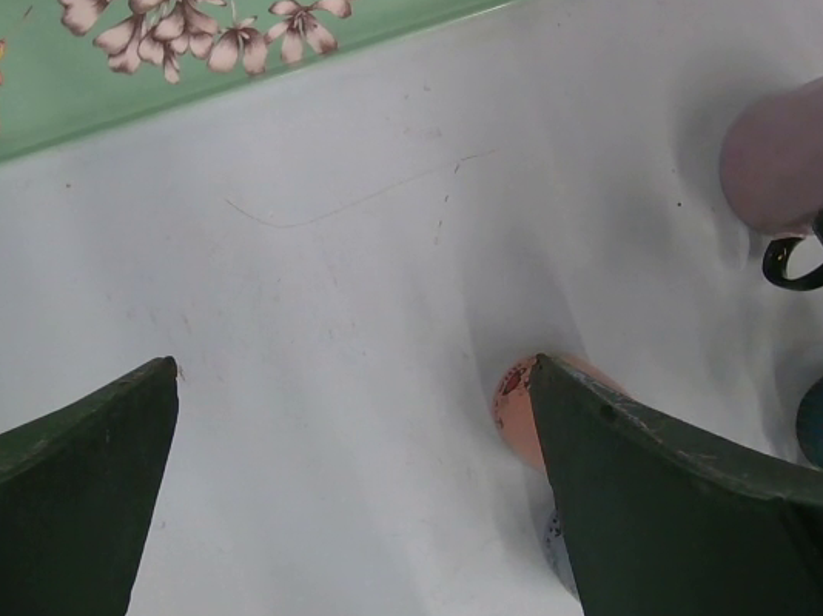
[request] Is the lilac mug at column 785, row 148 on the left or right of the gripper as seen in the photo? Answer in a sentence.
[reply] Relative to the end effector, the lilac mug at column 785, row 148 falls on the right.
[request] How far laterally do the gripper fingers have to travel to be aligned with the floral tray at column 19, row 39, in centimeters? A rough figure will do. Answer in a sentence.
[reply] The left-right offset of the floral tray at column 19, row 39 with respect to the end effector is 19 cm to the left.
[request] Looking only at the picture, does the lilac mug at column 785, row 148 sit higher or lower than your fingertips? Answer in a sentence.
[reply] The lilac mug at column 785, row 148 is higher in the picture.
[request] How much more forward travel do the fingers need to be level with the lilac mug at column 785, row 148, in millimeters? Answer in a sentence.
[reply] The gripper's remaining advance to be level with the lilac mug at column 785, row 148 is 187 mm.
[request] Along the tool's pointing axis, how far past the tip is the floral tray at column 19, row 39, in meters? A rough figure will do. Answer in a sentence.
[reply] Along where the gripper points, the separation between its tips and the floral tray at column 19, row 39 is 0.25 m.
